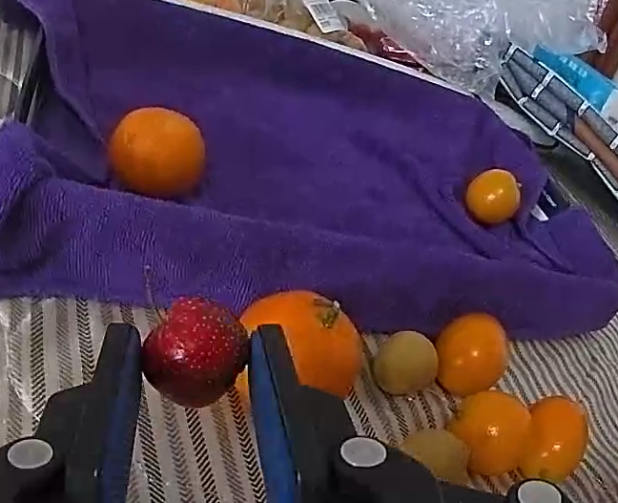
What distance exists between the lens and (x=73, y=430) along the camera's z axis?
0.080 m

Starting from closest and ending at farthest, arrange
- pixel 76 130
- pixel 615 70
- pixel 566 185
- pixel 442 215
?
pixel 76 130, pixel 442 215, pixel 566 185, pixel 615 70

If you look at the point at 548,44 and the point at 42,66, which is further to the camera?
the point at 548,44

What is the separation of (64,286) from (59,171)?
0.041m

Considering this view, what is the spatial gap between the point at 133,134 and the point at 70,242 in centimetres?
6.4

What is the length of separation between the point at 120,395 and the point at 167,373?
0.064 feet

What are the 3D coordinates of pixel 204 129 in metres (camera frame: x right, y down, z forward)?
(-0.054, -0.064, 0.298)

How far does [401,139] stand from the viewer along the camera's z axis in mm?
387

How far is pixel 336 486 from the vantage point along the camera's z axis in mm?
77

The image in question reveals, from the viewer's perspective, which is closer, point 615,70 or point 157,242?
point 157,242

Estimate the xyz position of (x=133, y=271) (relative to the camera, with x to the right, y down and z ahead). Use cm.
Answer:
(-5.9, 0.7, 19.2)

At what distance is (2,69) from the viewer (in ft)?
0.895

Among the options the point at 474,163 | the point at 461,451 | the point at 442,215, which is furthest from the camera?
the point at 474,163

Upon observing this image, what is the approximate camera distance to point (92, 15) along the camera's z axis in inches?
11.91

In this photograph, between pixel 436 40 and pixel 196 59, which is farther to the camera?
pixel 436 40

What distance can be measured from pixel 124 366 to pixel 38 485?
0.033 m

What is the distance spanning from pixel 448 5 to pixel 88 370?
0.437m

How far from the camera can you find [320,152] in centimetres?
33.3

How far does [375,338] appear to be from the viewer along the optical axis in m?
0.242

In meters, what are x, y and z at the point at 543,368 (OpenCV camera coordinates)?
(0.121, 0.061, 0.279)

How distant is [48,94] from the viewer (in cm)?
24.5

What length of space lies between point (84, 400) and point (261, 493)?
0.318 ft

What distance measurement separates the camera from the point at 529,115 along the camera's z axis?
0.515 m
